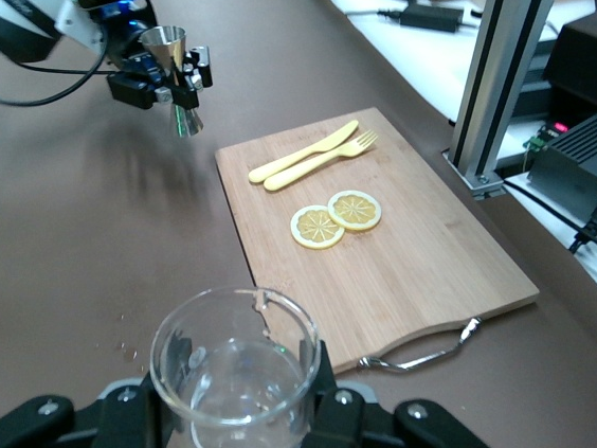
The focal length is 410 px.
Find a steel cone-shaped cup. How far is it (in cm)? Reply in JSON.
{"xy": [163, 40], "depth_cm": 43.2}
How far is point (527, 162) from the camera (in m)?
0.502
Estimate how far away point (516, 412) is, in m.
0.313
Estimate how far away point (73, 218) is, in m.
0.515
